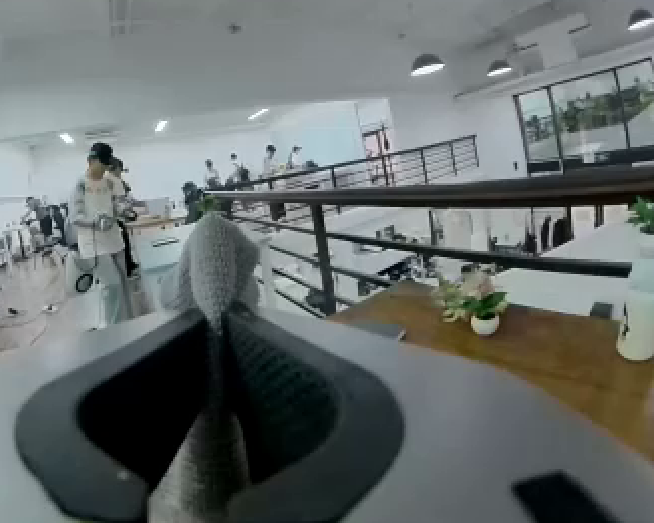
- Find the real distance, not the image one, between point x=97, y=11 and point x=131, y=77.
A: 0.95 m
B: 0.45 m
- A
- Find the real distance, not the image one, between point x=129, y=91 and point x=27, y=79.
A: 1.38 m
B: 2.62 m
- A
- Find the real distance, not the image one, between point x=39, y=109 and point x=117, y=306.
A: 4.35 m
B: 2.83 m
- B
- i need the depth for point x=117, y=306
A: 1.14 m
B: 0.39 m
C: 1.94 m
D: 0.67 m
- C
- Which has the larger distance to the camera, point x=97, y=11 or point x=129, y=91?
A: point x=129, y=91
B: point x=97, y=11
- A
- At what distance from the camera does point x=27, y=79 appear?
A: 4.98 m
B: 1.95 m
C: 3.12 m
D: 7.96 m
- B
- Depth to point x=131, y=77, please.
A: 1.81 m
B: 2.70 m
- B
